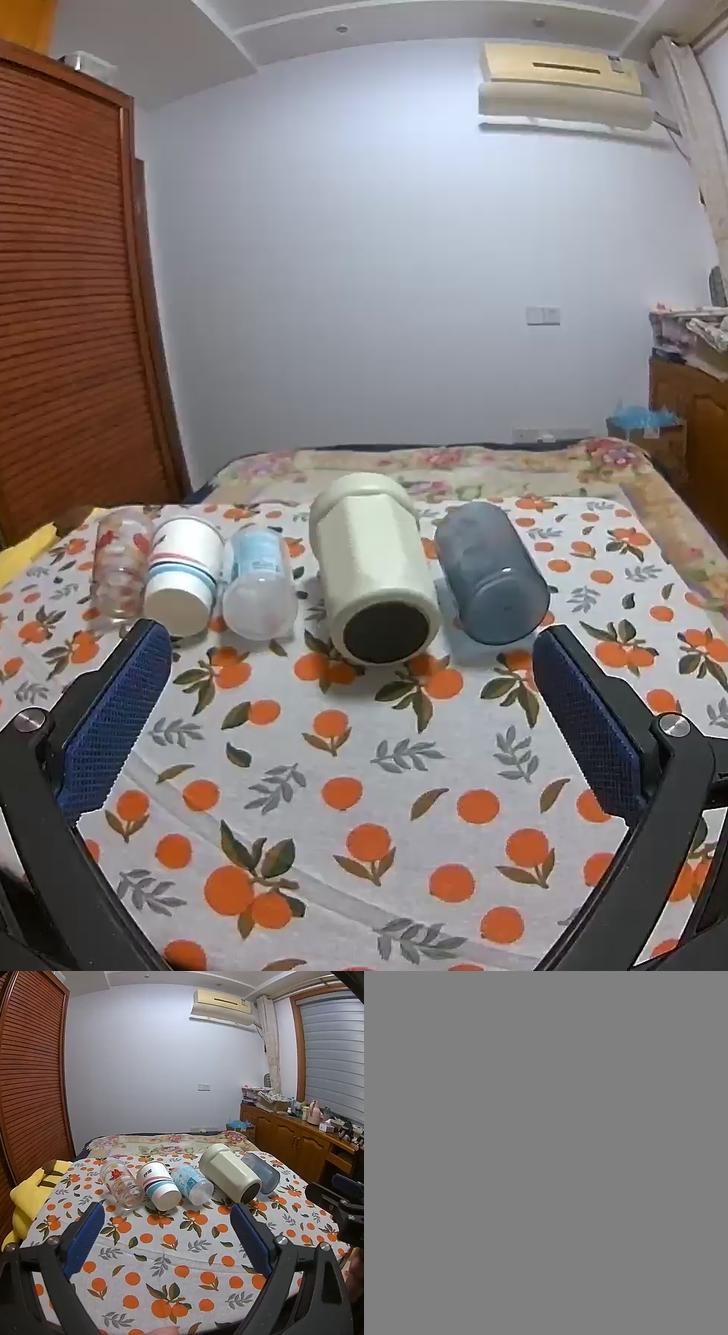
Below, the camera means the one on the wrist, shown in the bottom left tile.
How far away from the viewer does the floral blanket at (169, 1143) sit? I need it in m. around 1.398 meters
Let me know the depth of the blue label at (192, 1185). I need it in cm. around 31.7 centimeters
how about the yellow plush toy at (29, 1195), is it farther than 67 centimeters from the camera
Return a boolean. false
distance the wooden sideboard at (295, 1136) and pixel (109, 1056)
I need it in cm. around 232.0 centimeters
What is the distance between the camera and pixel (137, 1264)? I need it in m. around 0.201 meters
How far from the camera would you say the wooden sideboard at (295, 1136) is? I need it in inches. around 55.7 inches
